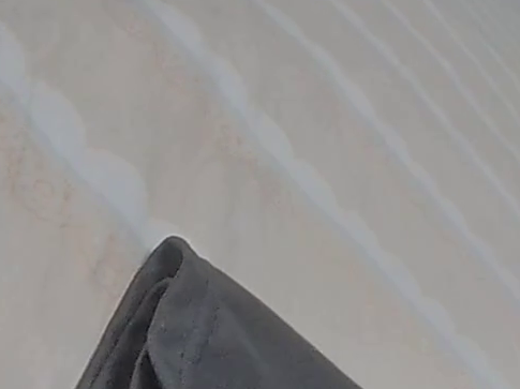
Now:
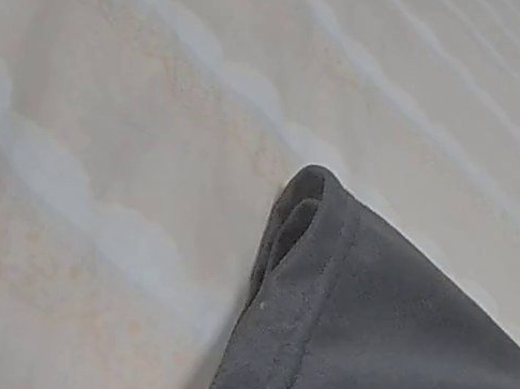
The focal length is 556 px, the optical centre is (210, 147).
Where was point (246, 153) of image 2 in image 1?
[85, 261]
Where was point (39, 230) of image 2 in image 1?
out of view
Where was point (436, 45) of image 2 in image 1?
[370, 112]
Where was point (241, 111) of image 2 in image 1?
[92, 210]
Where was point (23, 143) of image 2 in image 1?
out of view
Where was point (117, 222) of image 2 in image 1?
out of view
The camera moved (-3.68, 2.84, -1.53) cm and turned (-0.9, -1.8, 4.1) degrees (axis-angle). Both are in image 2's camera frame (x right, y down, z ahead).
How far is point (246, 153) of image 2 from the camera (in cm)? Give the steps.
In image 1: (85, 261)
Lens distortion: small
With the camera's turn undone = (85, 261) rotated by (0.9, 1.8, -4.1) degrees = (112, 259)
Disparity in x = 112 - 246 = -134 px
Pixels from centre = 112 - 210 = -98 px
Depth = (focal length · move right - pixels from centre · move ahead) / disparity = (556 · (-3.68) - (-98) · (-1.53)) / (-134) = (-2046.08 - 149.94) / (-134) = -2196.02 / (-134) = 16.4 cm
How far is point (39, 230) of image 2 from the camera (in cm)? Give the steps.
In image 1: out of view, so can't triangulate
Depth by eye ≈ 11.1 cm
